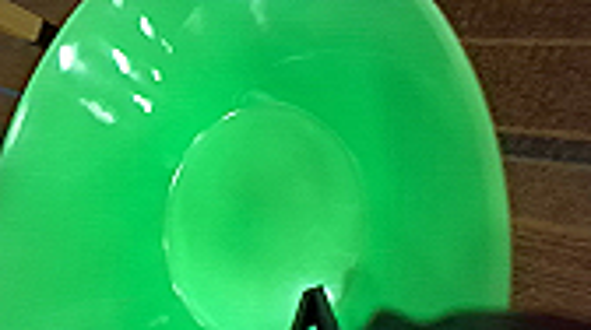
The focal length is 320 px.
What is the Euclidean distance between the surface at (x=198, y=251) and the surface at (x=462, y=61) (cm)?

17.7 centimetres

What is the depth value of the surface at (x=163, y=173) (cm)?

20.1 centimetres

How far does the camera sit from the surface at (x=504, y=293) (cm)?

6.3 centimetres

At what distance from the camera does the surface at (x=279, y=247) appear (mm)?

180 millimetres

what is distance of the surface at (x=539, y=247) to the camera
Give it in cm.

11.0 centimetres

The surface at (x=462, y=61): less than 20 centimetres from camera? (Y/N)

Y

